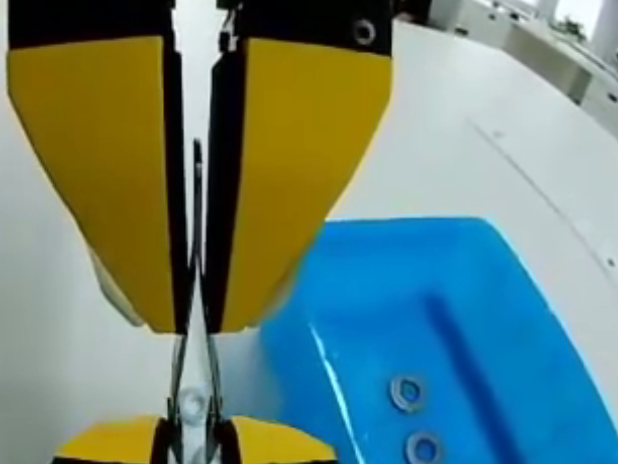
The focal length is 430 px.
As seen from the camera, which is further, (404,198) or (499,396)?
(404,198)

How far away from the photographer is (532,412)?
6.52 inches

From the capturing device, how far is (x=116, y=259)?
56 mm

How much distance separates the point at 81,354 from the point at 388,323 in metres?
0.142

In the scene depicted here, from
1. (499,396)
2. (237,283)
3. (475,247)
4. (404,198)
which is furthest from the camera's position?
(404,198)

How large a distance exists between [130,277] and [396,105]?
417 millimetres

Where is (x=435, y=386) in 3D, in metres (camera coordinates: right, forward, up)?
(0.062, 0.186, -0.071)

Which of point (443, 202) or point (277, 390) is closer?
point (277, 390)

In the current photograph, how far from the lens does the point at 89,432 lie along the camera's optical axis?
0.081 metres

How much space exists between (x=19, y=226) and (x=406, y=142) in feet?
1.024

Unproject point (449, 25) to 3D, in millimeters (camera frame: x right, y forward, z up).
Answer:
(797, 1985, 1053)

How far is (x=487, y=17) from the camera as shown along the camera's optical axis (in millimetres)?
2724

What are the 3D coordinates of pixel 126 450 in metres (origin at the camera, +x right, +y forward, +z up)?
(-0.037, 0.077, -0.048)

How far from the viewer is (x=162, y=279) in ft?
0.199

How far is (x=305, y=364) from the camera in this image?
13.5 centimetres

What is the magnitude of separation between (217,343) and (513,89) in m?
0.727

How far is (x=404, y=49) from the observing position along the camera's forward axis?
64.6 centimetres

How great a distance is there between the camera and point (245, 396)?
0.160 meters

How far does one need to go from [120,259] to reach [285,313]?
0.315 feet

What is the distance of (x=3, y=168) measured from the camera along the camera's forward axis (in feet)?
0.692

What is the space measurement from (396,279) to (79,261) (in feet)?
0.502

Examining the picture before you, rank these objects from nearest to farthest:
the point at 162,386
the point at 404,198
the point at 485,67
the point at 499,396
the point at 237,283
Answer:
the point at 237,283, the point at 162,386, the point at 499,396, the point at 404,198, the point at 485,67
